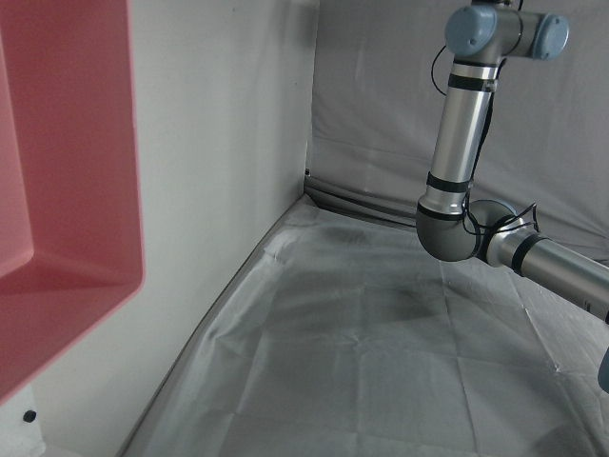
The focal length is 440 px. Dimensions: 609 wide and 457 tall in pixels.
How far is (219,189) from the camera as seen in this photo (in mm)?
755

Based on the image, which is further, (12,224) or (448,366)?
(448,366)

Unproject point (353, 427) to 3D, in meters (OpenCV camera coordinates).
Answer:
(0.072, 0.302, 0.667)

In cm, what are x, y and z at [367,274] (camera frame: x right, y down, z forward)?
(14.9, 11.2, 105.9)

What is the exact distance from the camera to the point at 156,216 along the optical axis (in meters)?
0.57

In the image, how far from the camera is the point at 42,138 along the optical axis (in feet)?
1.11

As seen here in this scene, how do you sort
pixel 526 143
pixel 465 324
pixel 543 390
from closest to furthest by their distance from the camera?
pixel 543 390 < pixel 465 324 < pixel 526 143

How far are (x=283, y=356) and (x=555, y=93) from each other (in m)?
0.97

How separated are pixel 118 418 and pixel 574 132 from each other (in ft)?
4.05

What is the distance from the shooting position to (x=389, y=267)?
1105mm

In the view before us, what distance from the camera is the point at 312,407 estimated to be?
2.264 ft

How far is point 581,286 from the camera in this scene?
2.571ft

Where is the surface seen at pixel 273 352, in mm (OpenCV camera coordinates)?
(-58, 222, 784)

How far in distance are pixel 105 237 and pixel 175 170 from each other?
0.824 ft

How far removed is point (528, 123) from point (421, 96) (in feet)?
0.97

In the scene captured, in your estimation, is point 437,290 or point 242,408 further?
point 437,290

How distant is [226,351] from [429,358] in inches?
14.74

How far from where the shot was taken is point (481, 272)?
3.721 feet

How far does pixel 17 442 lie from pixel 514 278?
3.552ft

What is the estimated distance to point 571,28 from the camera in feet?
3.57

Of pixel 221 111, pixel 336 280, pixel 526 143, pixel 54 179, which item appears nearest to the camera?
pixel 54 179

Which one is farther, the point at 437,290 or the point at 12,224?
the point at 437,290

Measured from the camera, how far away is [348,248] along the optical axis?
1158 mm
